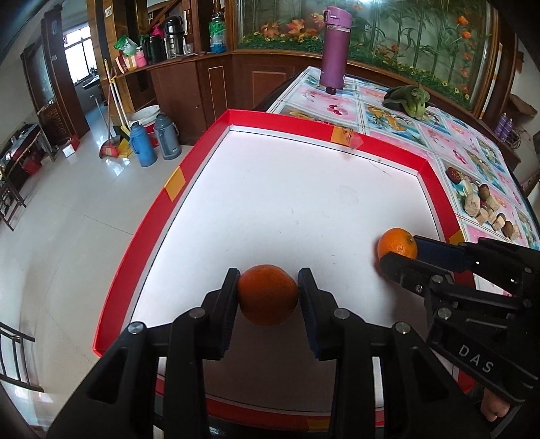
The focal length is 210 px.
1. What's the grasp width for the larger round orange located at (267, 291)? Write numbers in words.
three centimetres
